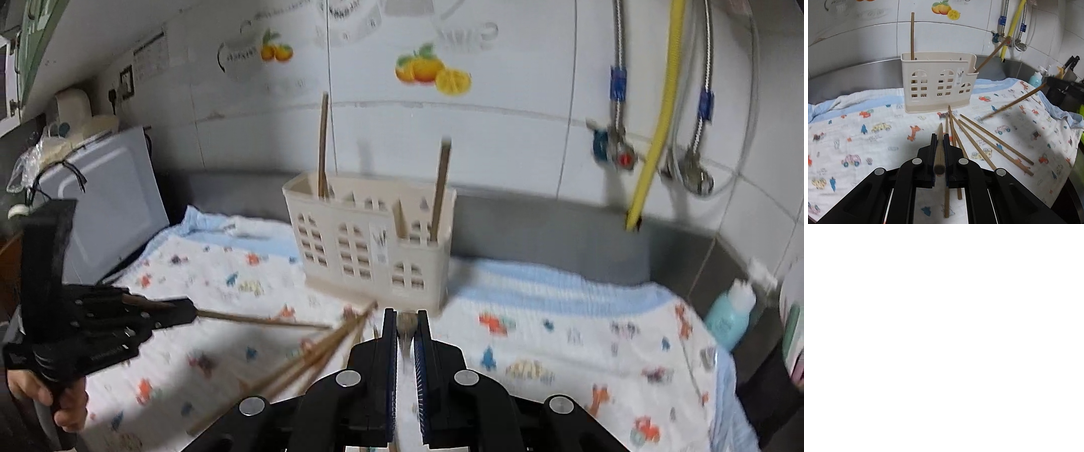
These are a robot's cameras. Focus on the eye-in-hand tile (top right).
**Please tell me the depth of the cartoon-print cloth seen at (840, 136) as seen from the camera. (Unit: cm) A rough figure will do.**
21 centimetres

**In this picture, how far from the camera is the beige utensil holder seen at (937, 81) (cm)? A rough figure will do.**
27 centimetres

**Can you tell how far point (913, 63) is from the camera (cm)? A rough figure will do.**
22 centimetres

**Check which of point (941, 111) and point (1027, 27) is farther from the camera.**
Point (1027, 27)

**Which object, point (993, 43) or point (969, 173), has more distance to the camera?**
Point (993, 43)

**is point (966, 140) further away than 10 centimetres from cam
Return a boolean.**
True

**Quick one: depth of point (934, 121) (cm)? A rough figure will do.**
30 centimetres

